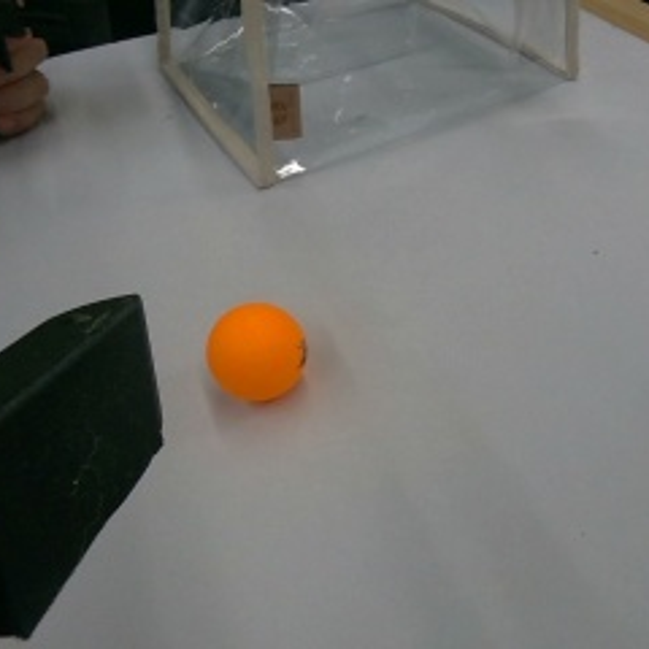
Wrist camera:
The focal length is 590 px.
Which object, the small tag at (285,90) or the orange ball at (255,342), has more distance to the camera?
the small tag
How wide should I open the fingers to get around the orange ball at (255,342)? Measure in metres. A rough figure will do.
0.04 metres
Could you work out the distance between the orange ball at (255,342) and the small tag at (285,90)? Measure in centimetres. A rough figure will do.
17 centimetres
